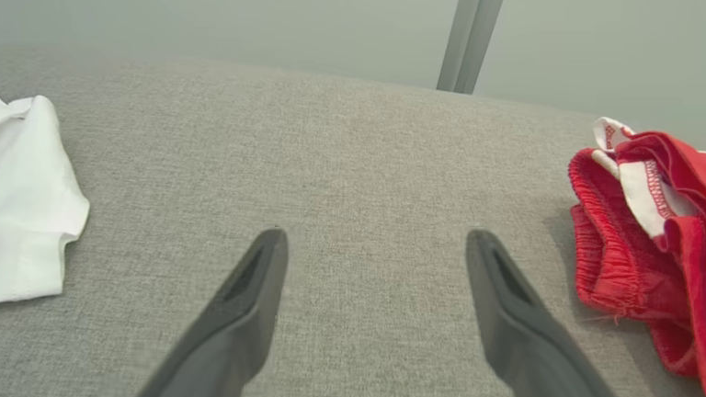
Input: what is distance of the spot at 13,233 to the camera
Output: Its depth is about 19.7 cm.
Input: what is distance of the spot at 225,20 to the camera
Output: Its depth is about 69.7 cm.
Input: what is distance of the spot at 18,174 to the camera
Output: Its depth is about 21.9 cm.
